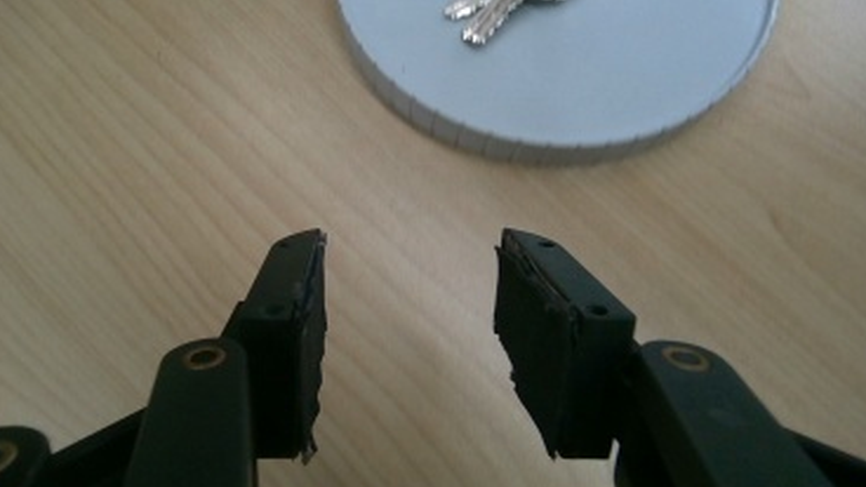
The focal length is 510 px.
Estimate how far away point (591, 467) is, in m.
0.158
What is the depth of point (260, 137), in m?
0.196
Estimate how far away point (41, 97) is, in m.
0.207
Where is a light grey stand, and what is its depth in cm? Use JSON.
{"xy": [624, 90], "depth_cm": 18.1}
